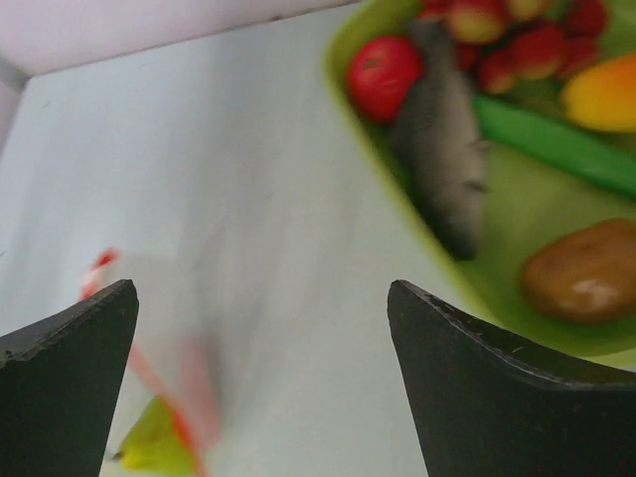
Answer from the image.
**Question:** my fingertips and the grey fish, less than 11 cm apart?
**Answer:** No.

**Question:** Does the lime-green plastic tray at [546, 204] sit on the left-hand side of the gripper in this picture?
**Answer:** No.

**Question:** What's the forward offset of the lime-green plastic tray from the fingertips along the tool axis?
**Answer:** 16.3 cm.

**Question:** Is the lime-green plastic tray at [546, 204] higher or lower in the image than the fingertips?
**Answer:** Higher.

